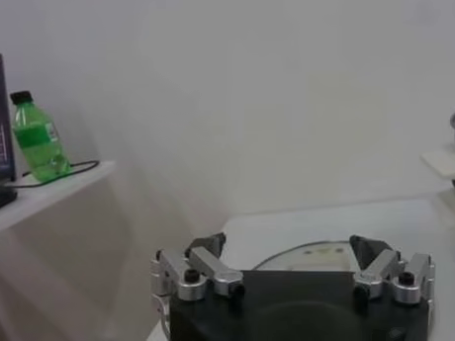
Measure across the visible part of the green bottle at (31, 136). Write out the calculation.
Physical size: about 6.9 cm
Edges: (17, 143), (54, 127)
Apparent size = sqrt((54 - 17)^2 + (143 - 127)^2) = 40 px
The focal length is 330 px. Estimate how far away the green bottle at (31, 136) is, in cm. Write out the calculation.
Distance from the camera = focal length * physical size / apparent size = 330 * 6.9 / 40 = 56.9 cm
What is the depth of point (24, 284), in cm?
104.6
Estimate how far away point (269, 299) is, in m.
0.143
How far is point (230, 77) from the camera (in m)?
0.690
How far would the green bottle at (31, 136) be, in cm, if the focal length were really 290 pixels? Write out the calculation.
Distance from the camera = focal length * physical size / apparent size = 290 * 6.9 / 40 = 50.0 cm
